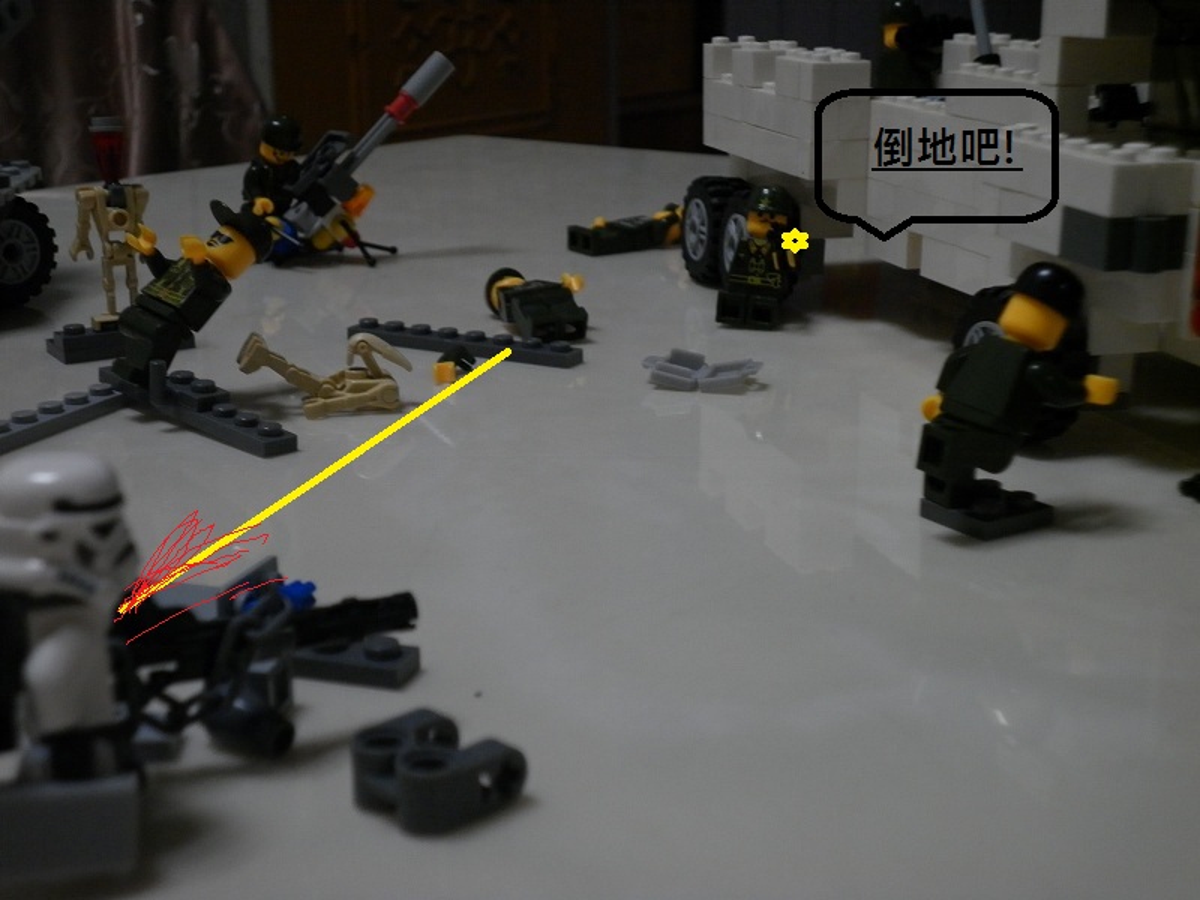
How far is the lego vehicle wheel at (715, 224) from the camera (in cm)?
51.1
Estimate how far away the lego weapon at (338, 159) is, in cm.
53.9
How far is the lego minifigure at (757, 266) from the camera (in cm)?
45.7
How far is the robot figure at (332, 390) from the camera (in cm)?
37.8
